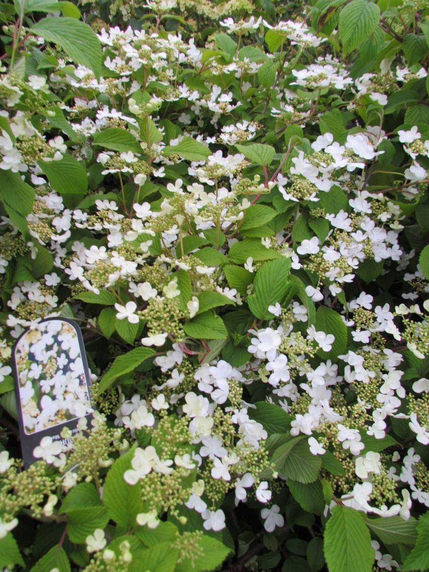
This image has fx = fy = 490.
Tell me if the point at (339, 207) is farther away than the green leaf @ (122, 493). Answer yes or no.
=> Yes
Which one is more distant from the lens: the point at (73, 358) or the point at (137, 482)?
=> The point at (73, 358)
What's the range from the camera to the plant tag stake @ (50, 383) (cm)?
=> 44.9 cm
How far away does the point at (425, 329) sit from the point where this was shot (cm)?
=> 50.0 cm
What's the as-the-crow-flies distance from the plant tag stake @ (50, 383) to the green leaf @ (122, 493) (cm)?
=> 13.0 cm
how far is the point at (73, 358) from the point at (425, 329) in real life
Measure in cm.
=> 35.5 cm
